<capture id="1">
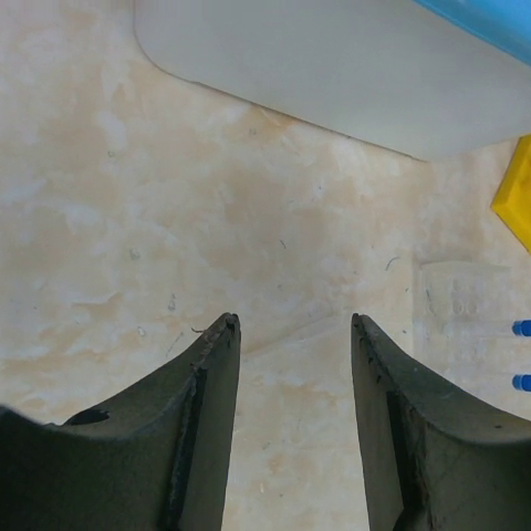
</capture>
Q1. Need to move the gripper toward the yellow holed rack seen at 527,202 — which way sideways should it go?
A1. right

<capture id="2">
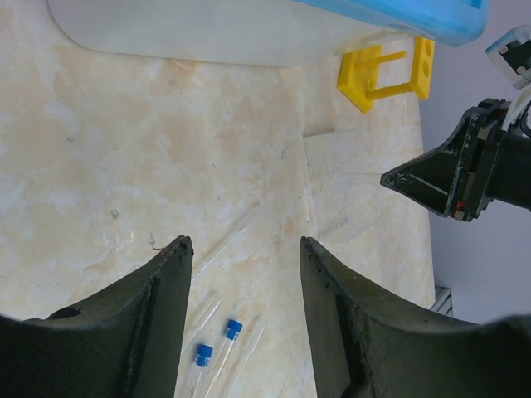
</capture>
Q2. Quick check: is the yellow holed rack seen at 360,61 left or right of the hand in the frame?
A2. right

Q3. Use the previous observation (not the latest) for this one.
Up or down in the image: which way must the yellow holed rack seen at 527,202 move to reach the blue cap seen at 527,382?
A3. down

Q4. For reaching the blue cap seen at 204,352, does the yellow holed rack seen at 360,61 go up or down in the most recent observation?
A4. down

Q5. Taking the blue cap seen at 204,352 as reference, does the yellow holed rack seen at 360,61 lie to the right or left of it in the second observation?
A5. right

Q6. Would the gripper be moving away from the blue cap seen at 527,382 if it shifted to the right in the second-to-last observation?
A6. no

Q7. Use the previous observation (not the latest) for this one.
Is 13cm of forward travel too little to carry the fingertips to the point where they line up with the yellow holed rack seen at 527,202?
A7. yes

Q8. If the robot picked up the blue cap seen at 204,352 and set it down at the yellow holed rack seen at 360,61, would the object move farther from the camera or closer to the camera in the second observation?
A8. farther

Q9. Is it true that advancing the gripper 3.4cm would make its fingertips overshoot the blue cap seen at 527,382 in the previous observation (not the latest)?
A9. no

